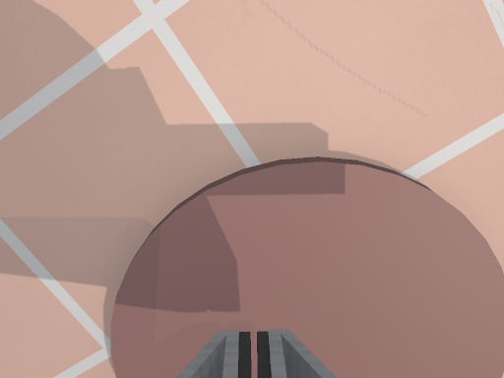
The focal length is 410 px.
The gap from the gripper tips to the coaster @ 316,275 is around 21 mm.
